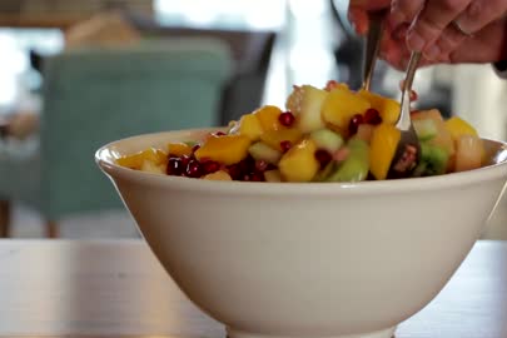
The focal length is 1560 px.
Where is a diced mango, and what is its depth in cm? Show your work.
Pixel: (383, 149)
Endpoints: (377, 178), (388, 124)
Span in pixels = sqrt((388 - 377)^2 + (178 - 124)^2) = 55 px
Physical span ≈ 3.1 cm
Distance from the camera = focal length * physical span / span in pixels = 1560 * 3.1 / 55 = 87.9 cm
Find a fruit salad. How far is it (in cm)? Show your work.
Pixel: (319, 142)
Endpoints: (117, 162), (477, 134)
Span in pixels = sqrt((477 - 117)^2 + (162 - 134)^2) = 361 px
Physical span ≈ 21.3 cm
Distance from the camera = focal length * physical span / span in pixels = 1560 * 21.3 / 361 = 92.0 cm
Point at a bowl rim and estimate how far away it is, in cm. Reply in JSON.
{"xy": [304, 188], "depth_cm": 82.8}
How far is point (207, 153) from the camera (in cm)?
91.3
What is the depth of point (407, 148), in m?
0.90
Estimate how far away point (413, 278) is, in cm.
88.9
